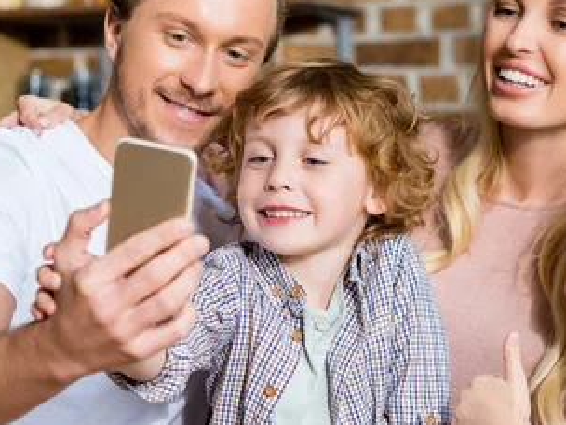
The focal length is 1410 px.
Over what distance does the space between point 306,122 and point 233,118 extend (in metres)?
0.13

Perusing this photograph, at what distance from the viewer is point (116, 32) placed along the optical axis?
2.17m

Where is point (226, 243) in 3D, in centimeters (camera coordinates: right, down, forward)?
(-9, 5, 216)

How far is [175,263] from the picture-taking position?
1283 mm

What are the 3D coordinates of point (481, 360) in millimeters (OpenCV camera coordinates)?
(286, 213, 2018)

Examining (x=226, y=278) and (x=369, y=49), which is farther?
(x=369, y=49)

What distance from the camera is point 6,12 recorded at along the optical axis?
3.73 meters

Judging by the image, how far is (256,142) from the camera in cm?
186

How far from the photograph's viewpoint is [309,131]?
184 cm

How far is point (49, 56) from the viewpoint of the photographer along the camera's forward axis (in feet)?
13.2

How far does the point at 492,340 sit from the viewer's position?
79.2 inches

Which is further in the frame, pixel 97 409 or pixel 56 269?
pixel 97 409

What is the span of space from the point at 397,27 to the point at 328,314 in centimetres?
171

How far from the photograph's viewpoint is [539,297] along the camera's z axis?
2.00 metres

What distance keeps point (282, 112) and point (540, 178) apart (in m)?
0.46

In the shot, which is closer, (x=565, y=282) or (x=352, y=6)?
(x=565, y=282)

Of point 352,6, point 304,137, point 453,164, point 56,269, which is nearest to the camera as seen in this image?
point 56,269

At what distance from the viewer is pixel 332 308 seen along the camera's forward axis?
193 centimetres

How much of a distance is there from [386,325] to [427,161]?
0.26 meters

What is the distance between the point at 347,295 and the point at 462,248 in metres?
0.22

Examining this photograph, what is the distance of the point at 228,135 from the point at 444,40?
1.55 m

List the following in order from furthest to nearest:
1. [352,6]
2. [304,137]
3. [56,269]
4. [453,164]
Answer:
[352,6] → [453,164] → [304,137] → [56,269]

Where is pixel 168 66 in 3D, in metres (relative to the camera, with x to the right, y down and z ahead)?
(-0.17, -0.21, 2.07)
